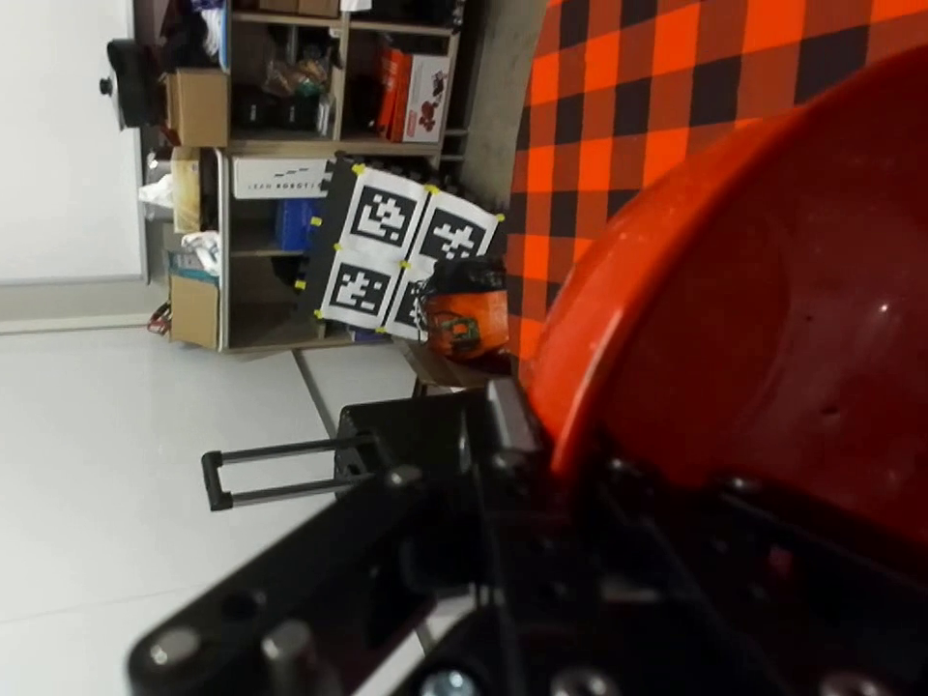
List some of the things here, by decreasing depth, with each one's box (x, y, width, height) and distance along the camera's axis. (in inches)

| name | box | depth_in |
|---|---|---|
| cardboard box | [169, 275, 50, 75] | 105.9 |
| blue box | [276, 198, 48, 54] | 101.6 |
| white box | [402, 54, 48, 89] | 98.6 |
| red and white box | [377, 44, 73, 99] | 97.4 |
| white box | [233, 158, 98, 41] | 93.3 |
| cardboard box | [166, 69, 64, 79] | 87.4 |

